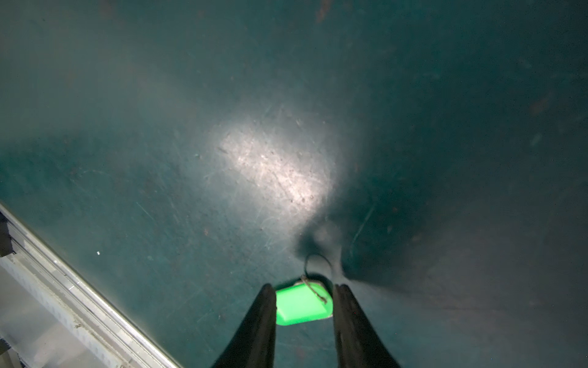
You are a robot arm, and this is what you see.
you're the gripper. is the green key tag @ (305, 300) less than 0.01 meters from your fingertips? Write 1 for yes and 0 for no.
0
